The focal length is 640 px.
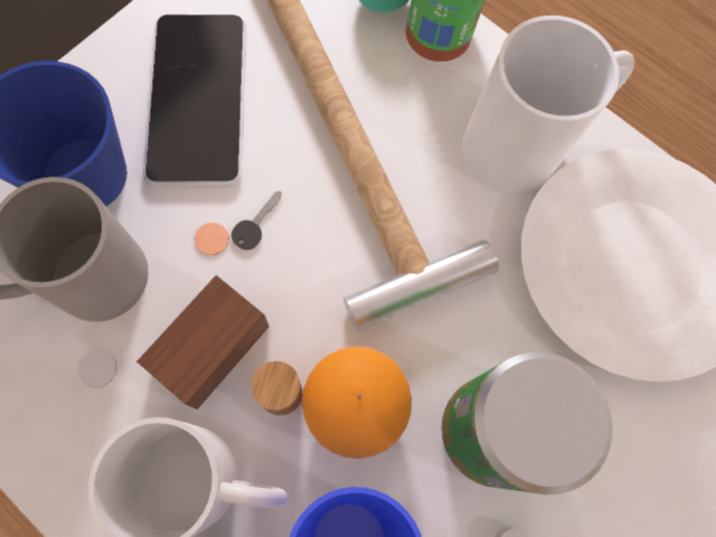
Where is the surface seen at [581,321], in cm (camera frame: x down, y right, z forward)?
(3.8, 15.9, 46.1)

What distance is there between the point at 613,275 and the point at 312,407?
0.247 m

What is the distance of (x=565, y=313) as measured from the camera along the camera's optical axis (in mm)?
460

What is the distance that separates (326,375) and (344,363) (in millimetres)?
13

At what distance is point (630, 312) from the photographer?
472 millimetres

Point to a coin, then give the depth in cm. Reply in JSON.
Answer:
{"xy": [212, 238], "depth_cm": 47.4}

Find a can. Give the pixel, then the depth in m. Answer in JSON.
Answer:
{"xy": [529, 425], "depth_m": 0.340}

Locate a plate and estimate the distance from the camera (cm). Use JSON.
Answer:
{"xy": [641, 265], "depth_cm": 48.3}

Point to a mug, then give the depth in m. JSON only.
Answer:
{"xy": [550, 83], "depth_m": 0.473}

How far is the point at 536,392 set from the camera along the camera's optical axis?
1.132ft

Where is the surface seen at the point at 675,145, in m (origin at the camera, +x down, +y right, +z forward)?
(-0.281, 0.728, 1.491)

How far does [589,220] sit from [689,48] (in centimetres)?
134.3

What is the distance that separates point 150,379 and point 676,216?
1.334 ft

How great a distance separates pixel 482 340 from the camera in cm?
46.4

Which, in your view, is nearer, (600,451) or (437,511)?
(600,451)

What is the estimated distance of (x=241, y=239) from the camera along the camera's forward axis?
0.477m

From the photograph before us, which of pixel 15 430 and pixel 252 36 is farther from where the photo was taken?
pixel 252 36

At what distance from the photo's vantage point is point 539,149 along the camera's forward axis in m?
0.429

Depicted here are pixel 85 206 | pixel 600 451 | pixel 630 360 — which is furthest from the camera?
pixel 630 360

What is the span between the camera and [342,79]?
52.1 centimetres

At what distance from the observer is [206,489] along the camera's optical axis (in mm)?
422
